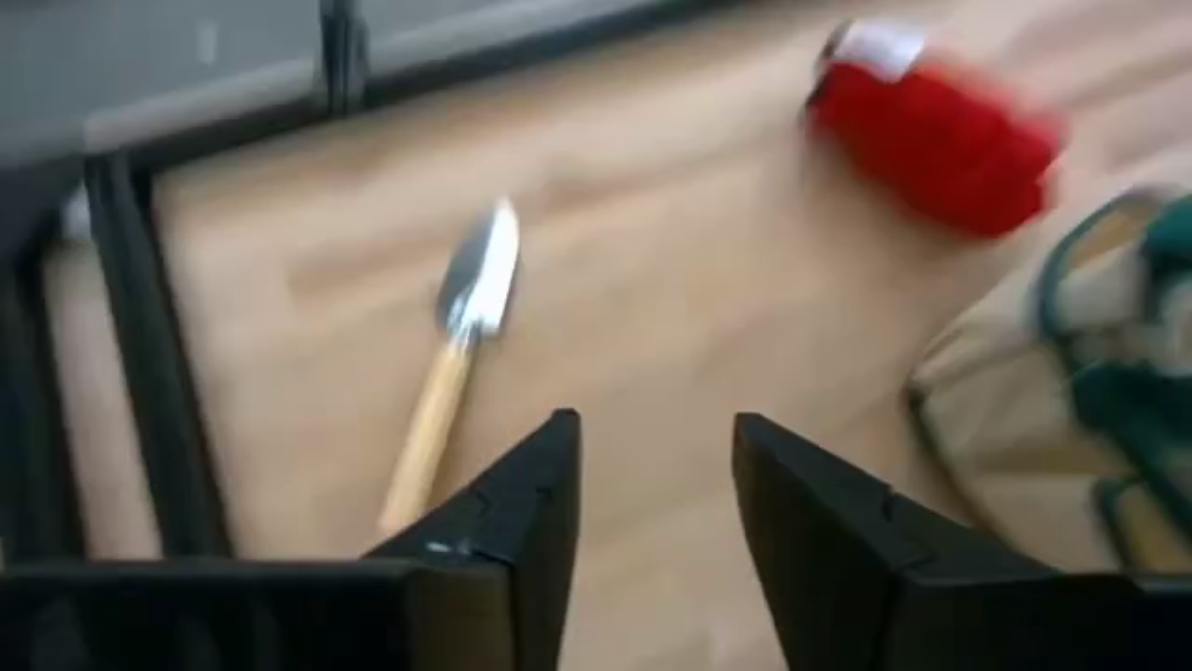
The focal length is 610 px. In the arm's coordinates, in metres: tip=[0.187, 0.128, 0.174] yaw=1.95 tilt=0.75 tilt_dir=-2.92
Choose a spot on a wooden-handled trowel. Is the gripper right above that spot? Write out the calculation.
Wooden-handled trowel: pixel (477, 282)
Where the gripper would land: (566, 533)
Gap right in the picture ≈ -0.050 m
Gap up in the picture ≈ 0.125 m
Picture right, in the arm's axes = (cos(yaw), sin(yaw)) = (cos(1.95), sin(1.95)) = (-0.370, 0.929)
Picture up, in the arm's axes = (-sin(yaw), cos(yaw)) = (-0.929, -0.370)
Move = gap right · picture right + gap up · picture up = -0.050 · (-0.370, 0.929) + 0.125 · (-0.929, -0.370) = (-0.098, -0.093) m
New position = tip + move = (0.187, 0.128) + (-0.098, -0.093) = (0.089, 0.035) m
Length of the move = √((-0.098)² + (-0.093)²) = 0.135 m
Lined up (within 0.02 m)? 0.135 ≥ 0.02, so no
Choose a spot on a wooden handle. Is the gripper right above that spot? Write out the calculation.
Wooden handle: pixel (429, 435)
Where the gripper would land: (566, 533)
Gap right in the picture ≈ -0.067 m
Gap up in the picture ≈ 0.044 m
Picture right, in the arm's axes = (cos(yaw), sin(yaw)) = (cos(1.95), sin(1.95)) = (-0.370, 0.929)
Picture up, in the arm's axes = (-sin(yaw), cos(yaw)) = (-0.929, -0.370)
Move = gap right · picture right + gap up · picture up = -0.067 · (-0.370, 0.929) + 0.044 · (-0.929, -0.370) = (-0.016, -0.079) m
New position = tip + move = (0.187, 0.128) + (-0.016, -0.079) = (0.171, 0.049) m
Length of the move = √((-0.016)² + (-0.079)²) = 0.081 m
Lined up (within 0.02 m)? 0.081 ≥ 0.02, so no
